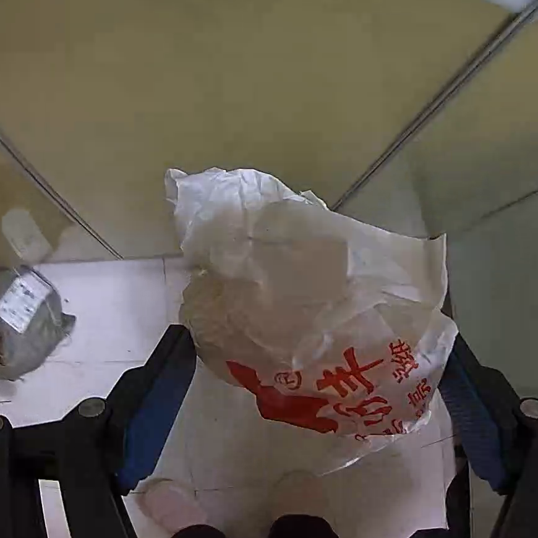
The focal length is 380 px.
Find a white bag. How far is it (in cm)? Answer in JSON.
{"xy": [310, 308], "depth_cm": 9.0}
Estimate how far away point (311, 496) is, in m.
0.701
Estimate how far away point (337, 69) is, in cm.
22.9
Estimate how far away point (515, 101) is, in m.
0.283
